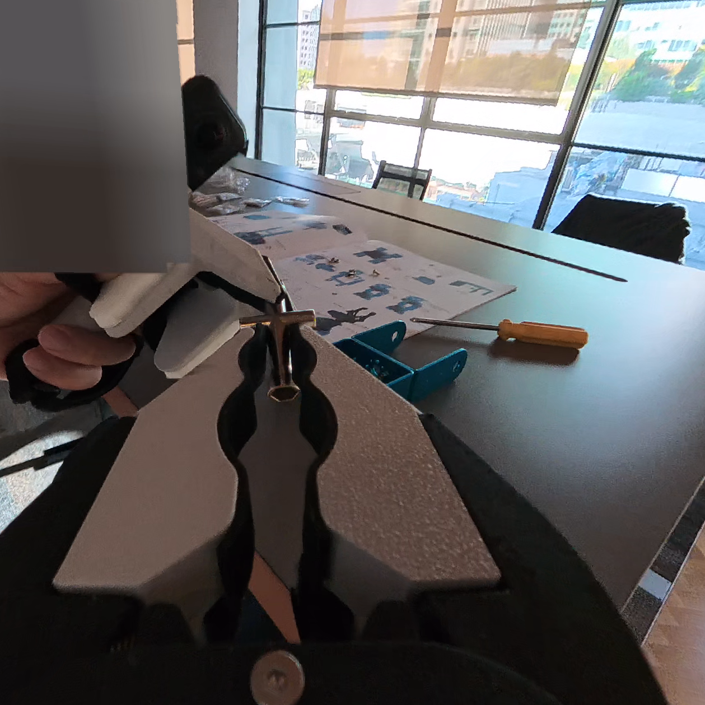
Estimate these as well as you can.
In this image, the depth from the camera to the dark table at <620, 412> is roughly 32.8 cm.
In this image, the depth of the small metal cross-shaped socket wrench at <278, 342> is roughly 13.9 cm.
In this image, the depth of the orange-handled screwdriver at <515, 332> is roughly 40.2 cm.
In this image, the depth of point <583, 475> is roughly 26.2 cm.
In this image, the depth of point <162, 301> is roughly 16.8 cm.
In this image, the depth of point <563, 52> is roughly 340.3 cm.
